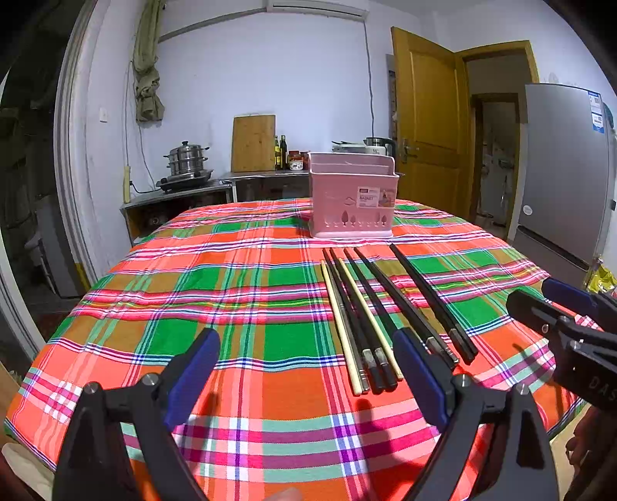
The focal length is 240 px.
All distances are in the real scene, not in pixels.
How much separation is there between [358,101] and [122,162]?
70.21 inches

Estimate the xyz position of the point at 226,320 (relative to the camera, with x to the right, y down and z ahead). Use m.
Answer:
(-0.075, 0.052, 0.211)

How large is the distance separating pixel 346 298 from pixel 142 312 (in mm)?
221

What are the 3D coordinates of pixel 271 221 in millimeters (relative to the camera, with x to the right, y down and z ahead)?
(-66, -85, 456)

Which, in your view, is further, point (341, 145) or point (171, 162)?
point (341, 145)

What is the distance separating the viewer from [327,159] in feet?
1.35

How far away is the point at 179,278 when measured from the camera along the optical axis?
28.0 centimetres

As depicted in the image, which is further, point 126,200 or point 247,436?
point 126,200

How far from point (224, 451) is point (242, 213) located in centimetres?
49.9

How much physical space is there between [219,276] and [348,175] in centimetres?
23.8

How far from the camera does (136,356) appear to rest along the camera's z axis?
15.8 cm

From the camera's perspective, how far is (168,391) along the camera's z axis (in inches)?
2.40

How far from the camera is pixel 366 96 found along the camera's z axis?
5.075ft

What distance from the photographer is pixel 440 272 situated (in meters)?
0.28

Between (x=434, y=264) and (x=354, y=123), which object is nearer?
(x=434, y=264)

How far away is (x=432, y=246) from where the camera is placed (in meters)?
0.35

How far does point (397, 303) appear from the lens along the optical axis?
0.744 ft

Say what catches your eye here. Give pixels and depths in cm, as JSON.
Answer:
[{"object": "round tabletop", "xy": [116, 347], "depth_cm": 16.1}, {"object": "pink plastic utensil basket", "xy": [352, 200], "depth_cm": 36.5}]
